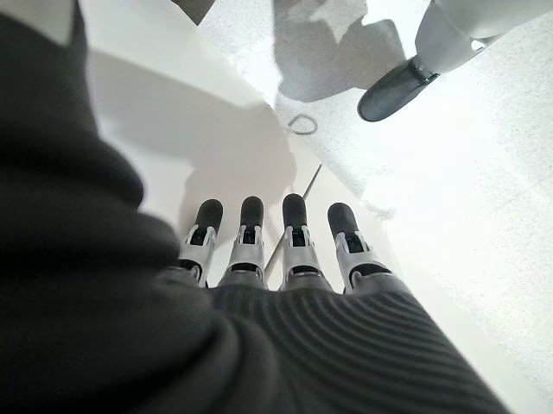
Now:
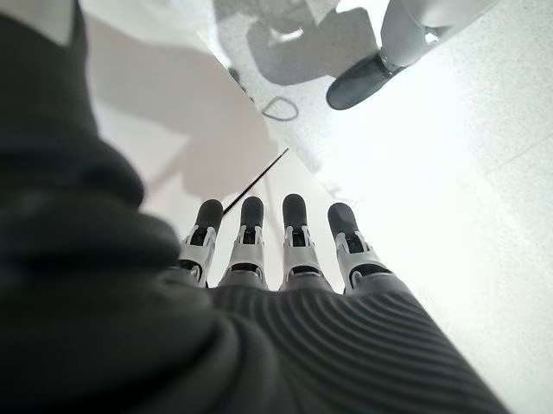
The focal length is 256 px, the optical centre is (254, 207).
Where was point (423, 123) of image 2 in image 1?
[465, 130]
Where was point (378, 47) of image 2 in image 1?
[410, 57]
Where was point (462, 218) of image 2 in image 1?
[516, 230]
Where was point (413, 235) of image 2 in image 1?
[461, 249]
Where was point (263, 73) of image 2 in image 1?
[290, 90]
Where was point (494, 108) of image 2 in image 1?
[543, 110]
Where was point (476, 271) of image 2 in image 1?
[534, 288]
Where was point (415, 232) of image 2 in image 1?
[463, 247]
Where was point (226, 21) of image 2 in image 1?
[253, 42]
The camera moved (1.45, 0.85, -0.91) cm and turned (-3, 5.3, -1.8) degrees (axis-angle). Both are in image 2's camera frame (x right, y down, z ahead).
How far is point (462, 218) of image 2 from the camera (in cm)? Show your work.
Match in image 1: (516, 230)
Lens distortion: small
Without the rotation = (516, 230) rotated by (3, -5.3, 1.8) degrees = (470, 222)
Disparity in x = 470 - 462 = 8 px, too small to triangulate
Depth by eye ≈ 51.2 cm
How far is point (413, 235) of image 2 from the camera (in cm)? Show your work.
Match in image 1: (461, 249)
Lens distortion: small
Without the rotation = (461, 249) rotated by (3, -5.3, 1.8) degrees = (422, 239)
Disparity in x = 422 - 413 = 9 px, too small to triangulate
Depth by eye ≈ 54.4 cm
